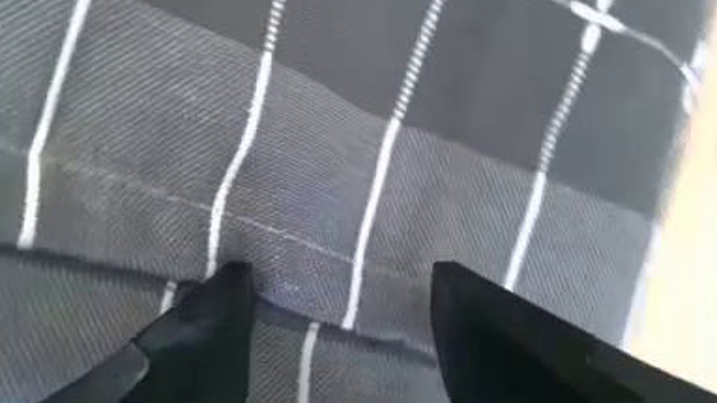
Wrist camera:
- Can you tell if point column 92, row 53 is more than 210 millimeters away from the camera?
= no
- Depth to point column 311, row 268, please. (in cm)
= 11.3
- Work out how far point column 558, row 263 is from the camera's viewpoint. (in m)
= 0.146
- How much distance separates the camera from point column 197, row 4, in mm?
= 99
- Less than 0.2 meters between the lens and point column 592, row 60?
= yes
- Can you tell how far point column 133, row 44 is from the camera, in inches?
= 3.7
